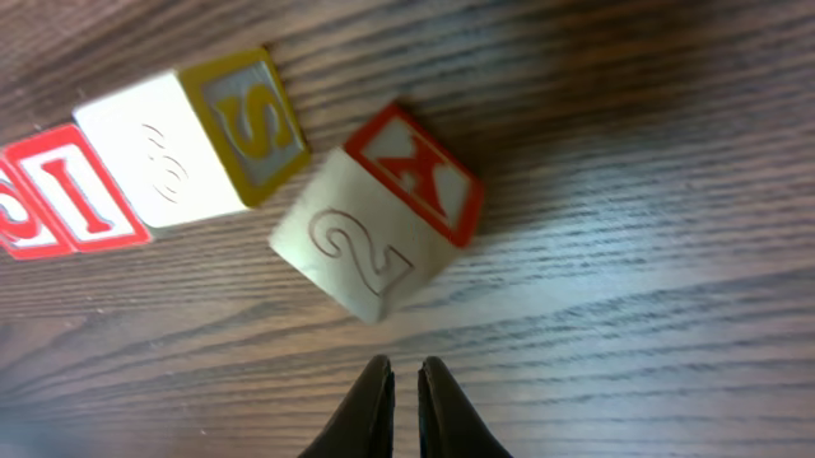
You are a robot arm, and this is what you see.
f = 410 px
What's the camera's distance to the red-lettered block seen at (x=64, y=204)?
[1] 4.5 cm [2] 9.9 cm
Answer:
[2]
Is the cream block seen at (x=363, y=242) more than 2 cm wide, edge to edge?
[1] No [2] Yes
Answer:
[2]
camera to the cream block seen at (x=363, y=242) distance pls
[1] 7.8 cm [2] 12.0 cm
Answer:
[1]
Measure the red-lettered block seen at (x=64, y=204) to the cream block seen at (x=363, y=242), straight line.
[1] 7.8 cm [2] 17.1 cm [3] 3.6 cm
Answer:
[1]
How far is the white block seen at (x=178, y=146) from where the picture was taken?
[1] 8.0 cm [2] 4.9 cm
Answer:
[1]
